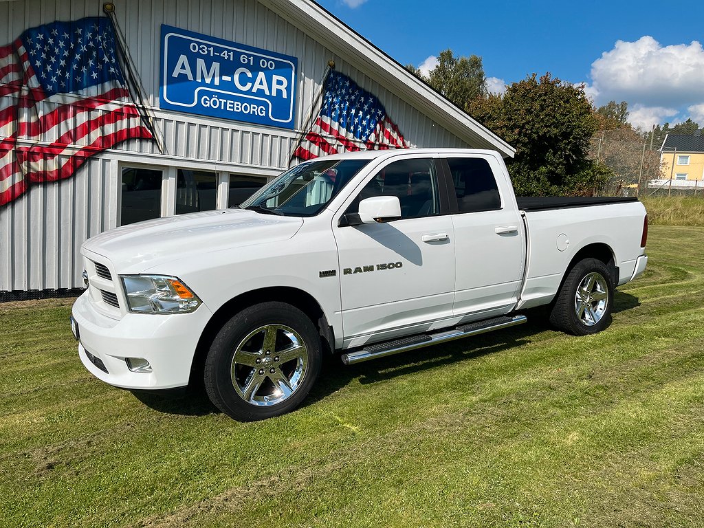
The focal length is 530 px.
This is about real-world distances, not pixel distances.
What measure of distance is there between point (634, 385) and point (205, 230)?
12.5ft

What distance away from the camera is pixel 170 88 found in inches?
321

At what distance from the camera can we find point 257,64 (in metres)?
8.95

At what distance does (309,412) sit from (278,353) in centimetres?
55

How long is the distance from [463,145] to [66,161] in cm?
808

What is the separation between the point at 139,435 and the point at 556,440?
2.90 m

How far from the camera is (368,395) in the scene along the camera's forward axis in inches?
172

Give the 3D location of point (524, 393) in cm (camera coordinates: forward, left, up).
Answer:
(439, -144, -108)

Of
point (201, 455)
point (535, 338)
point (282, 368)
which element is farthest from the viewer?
point (535, 338)

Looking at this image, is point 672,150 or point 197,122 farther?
point 672,150

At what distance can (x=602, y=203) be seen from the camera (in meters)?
6.08

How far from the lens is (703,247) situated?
14.5 m

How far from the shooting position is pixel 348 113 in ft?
33.4

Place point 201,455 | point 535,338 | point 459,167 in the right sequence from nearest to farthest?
point 201,455 → point 459,167 → point 535,338

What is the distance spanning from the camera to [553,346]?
18.6 ft

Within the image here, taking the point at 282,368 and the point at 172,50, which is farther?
the point at 172,50

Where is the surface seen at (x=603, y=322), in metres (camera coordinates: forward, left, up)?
(6.15, -2.94, -0.68)

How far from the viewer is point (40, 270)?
297 inches

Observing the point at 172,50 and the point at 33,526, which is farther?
the point at 172,50

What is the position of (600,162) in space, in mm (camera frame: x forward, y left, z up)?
(22078, -10413, 4249)

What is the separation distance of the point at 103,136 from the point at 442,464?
22.5 feet

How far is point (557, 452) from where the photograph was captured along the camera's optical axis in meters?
3.43

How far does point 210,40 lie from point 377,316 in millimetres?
6161
